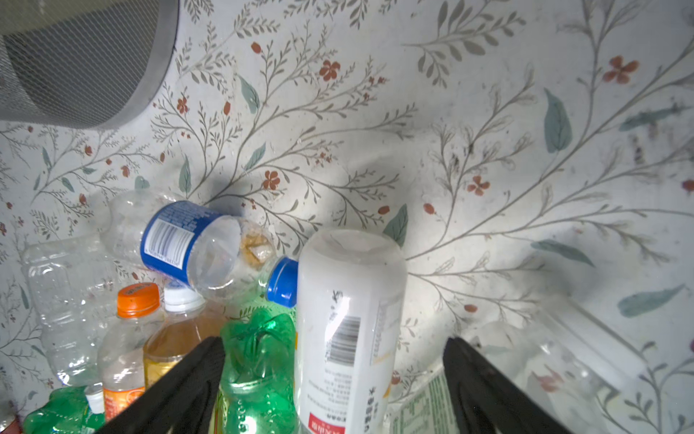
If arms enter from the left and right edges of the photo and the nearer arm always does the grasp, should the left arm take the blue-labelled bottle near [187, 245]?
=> yes
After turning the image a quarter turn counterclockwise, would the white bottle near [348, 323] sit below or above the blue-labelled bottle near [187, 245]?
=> above
